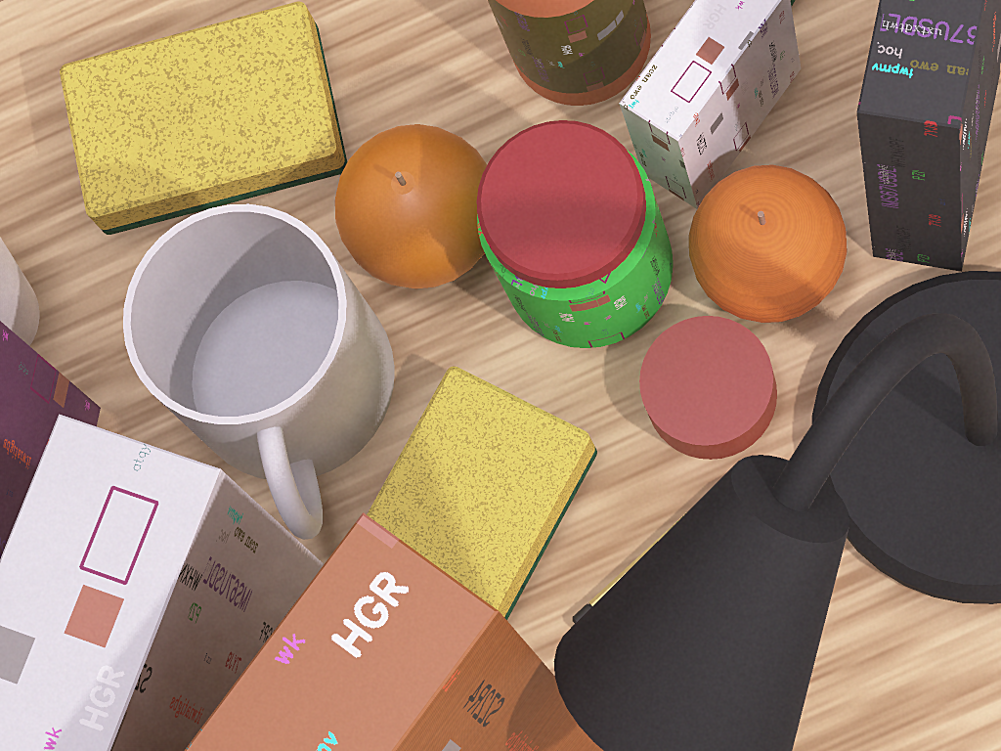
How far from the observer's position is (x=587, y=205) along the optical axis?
1.120 meters

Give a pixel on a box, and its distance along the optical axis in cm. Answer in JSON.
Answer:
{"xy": [710, 91], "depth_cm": 113.3}

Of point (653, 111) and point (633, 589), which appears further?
point (653, 111)

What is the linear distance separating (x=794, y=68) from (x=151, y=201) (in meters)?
0.269

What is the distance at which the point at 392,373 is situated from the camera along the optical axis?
121.1 centimetres

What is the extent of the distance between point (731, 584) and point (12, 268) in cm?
40.6

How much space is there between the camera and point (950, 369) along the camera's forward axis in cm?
116.2

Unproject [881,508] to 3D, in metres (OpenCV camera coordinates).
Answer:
(0.147, 0.051, 1.152)

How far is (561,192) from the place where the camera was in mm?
1123

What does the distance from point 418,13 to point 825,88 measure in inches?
6.88

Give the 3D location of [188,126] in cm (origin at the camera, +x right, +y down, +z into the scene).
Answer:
(-12.9, -10.3, 122.8)

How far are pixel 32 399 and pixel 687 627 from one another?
0.342m

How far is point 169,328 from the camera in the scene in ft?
3.891

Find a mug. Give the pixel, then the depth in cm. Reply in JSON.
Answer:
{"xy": [257, 343], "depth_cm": 122.3}

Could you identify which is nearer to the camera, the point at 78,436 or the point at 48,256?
the point at 78,436

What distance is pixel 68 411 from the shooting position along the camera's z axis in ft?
3.910

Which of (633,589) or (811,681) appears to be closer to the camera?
(633,589)

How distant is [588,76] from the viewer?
120.2 cm

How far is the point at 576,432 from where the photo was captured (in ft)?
3.832
